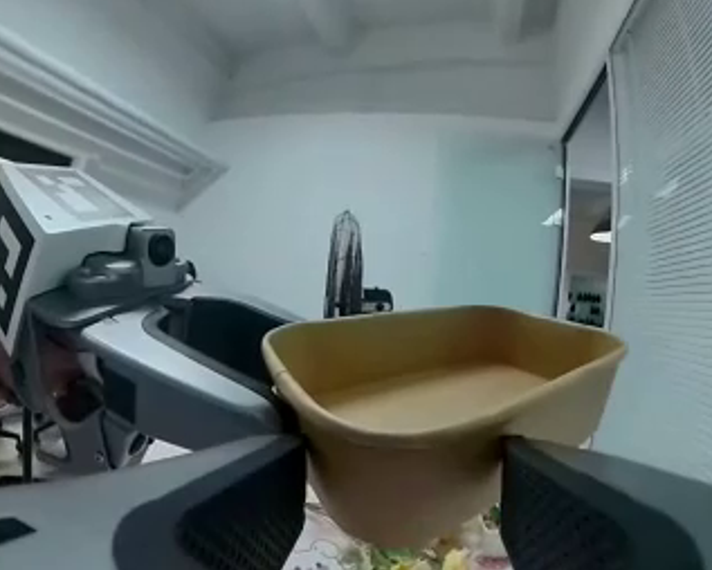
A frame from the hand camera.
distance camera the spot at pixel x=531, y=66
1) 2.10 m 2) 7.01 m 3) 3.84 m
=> 1
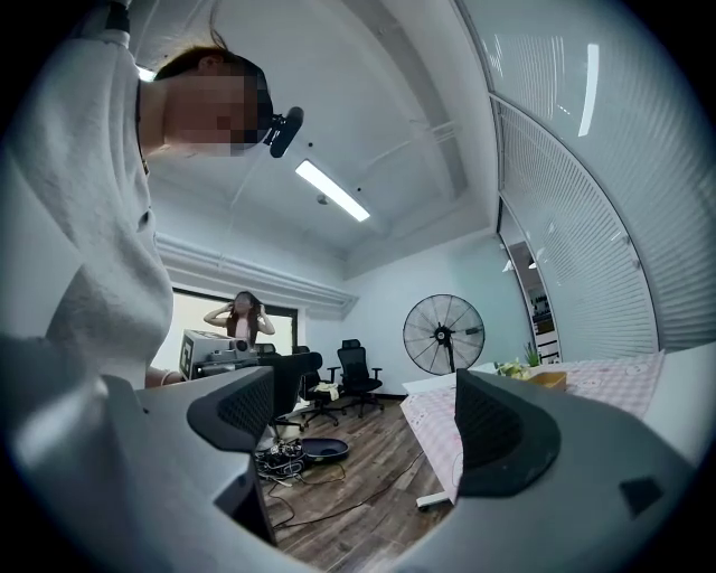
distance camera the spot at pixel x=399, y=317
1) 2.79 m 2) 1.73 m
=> 1
